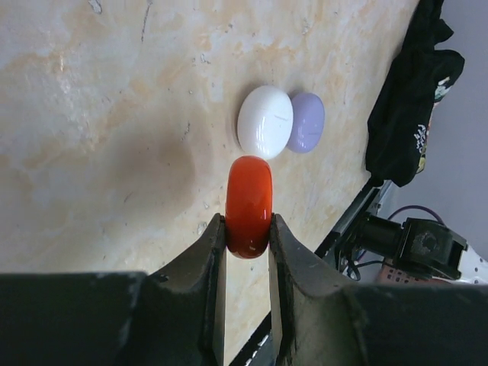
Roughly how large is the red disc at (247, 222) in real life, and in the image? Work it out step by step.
Actual size ≈ 4.5 cm
Endpoints: (246, 258), (251, 156)
Size in pixels = √((251 - 246)² + (258 - 156)²) = 102 px
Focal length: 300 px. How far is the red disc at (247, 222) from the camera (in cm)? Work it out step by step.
Distance = focal length × actual size / size in pixels = 300 × 4.5 / 102 = 13.2 cm
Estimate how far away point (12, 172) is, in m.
0.103
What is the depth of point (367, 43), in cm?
35.0
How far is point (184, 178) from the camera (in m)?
0.169
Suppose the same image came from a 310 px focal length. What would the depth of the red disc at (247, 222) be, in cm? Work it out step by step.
Distance = focal length × actual size / size in pixels = 310 × 4.5 / 102 = 13.7 cm
